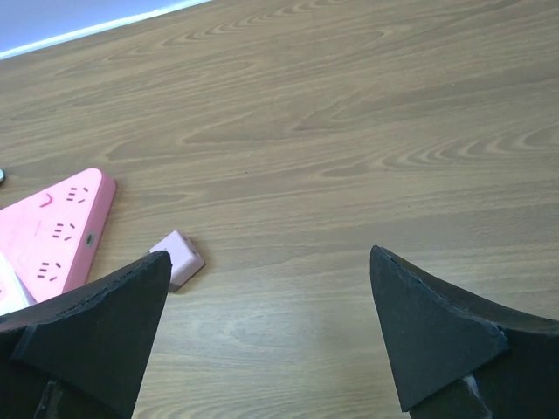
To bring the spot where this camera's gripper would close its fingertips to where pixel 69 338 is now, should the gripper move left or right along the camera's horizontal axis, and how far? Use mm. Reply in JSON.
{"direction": "left", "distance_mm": 44}

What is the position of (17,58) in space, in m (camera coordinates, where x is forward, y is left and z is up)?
(0.572, 0.441, 0.258)

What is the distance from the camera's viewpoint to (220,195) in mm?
354

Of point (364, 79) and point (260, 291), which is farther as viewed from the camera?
point (364, 79)

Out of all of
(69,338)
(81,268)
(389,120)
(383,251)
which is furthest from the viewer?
(81,268)

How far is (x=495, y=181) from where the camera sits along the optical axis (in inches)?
11.12

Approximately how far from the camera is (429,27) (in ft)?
1.180

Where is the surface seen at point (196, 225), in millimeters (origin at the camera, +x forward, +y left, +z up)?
(349, 85, -14)

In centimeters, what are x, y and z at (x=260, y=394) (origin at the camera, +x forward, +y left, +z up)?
(27.3, 1.6, -14.6)

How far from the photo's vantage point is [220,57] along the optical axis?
1.418ft

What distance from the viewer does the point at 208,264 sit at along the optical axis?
0.329 meters

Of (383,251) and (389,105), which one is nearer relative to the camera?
(383,251)

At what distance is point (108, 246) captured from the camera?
0.371 metres

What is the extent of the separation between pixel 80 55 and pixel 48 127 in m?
0.132

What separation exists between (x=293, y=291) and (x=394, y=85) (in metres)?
0.226

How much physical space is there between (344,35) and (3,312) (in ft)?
1.513

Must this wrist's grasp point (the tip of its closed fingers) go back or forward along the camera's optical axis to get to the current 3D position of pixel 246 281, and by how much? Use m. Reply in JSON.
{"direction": "forward", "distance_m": 0.162}

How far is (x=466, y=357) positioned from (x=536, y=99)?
31.8 cm

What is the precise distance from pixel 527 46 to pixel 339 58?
0.177 m

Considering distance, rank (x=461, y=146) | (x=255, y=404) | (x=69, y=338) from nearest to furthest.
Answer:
(x=69, y=338) < (x=255, y=404) < (x=461, y=146)

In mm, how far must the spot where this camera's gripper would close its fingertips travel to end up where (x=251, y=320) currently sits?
167

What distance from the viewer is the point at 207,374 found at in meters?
0.291

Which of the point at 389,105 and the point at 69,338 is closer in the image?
the point at 69,338

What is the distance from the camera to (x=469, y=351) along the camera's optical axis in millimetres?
72

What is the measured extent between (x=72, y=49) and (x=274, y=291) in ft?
1.684

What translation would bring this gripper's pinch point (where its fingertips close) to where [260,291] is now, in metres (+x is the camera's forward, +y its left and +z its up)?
(0.156, 0.013, -0.051)

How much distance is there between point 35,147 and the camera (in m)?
0.470
